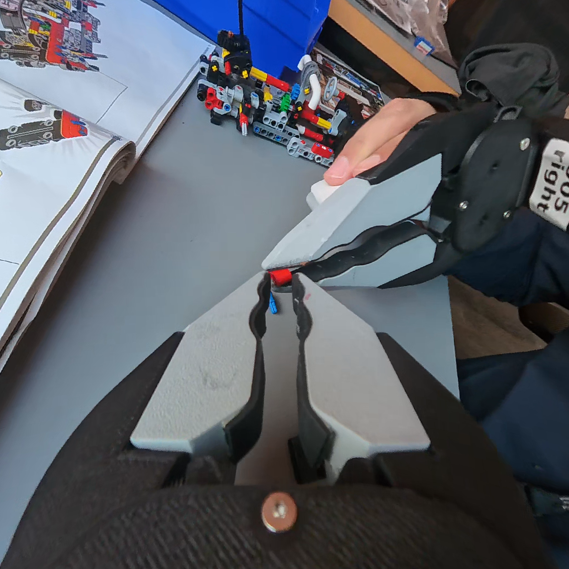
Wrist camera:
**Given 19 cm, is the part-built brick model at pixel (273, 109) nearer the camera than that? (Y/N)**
N

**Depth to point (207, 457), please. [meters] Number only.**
0.063

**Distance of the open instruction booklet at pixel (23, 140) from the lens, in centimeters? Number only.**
15.9

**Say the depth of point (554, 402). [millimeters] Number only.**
231

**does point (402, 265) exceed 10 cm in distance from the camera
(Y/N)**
Y

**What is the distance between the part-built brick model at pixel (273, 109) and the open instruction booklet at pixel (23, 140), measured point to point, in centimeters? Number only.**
23.5

